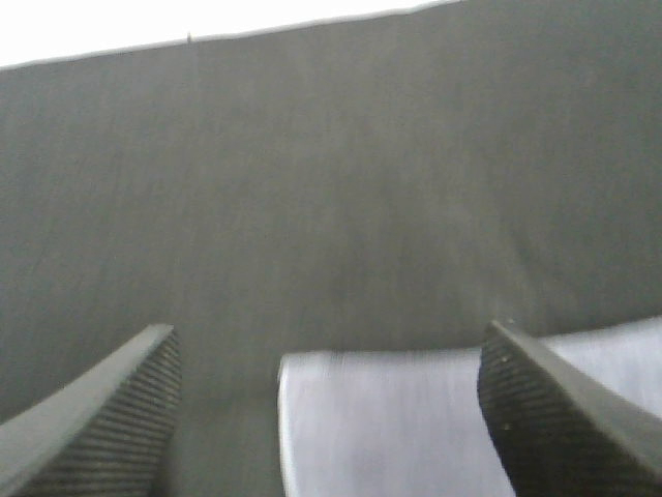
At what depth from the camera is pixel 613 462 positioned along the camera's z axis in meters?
0.070

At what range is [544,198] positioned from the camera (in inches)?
18.82

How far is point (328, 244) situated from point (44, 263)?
26.3cm

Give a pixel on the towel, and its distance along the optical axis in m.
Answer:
(384, 425), 0.359 m

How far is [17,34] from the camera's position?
69.5cm

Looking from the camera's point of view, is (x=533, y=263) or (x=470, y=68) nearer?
(x=533, y=263)

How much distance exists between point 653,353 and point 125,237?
452 mm

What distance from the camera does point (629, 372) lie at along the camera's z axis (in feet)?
1.208

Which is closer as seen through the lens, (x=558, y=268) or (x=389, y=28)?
(x=558, y=268)

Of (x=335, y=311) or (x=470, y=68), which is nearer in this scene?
(x=335, y=311)

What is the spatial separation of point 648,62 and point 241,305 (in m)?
0.542

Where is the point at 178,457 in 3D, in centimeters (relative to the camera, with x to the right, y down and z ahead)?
(-10.4, 16.0, 35.7)

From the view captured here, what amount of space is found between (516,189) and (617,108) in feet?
0.565

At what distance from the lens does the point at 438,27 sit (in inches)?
26.95

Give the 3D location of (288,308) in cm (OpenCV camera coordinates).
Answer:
(-3.4, 6.8, 42.5)

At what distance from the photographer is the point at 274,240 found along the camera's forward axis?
0.471m

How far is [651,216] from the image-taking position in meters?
0.454

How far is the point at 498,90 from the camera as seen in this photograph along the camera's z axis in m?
0.588
